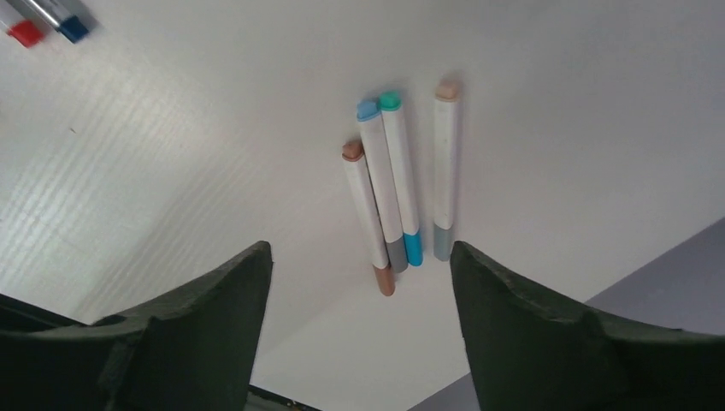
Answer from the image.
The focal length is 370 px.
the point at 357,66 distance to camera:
186 millimeters
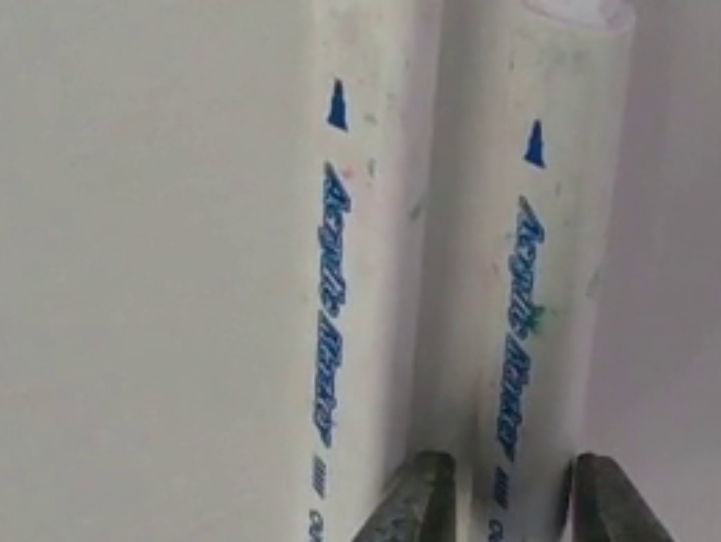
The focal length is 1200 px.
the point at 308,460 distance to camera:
146 millimeters
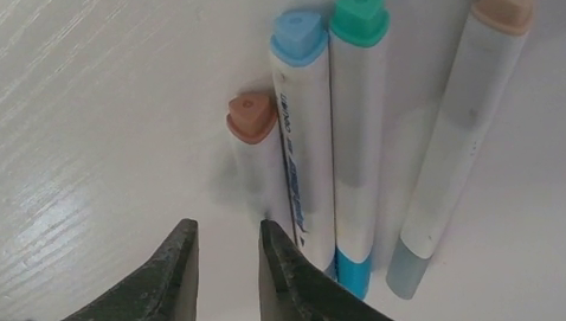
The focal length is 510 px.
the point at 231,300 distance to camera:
205 millimeters
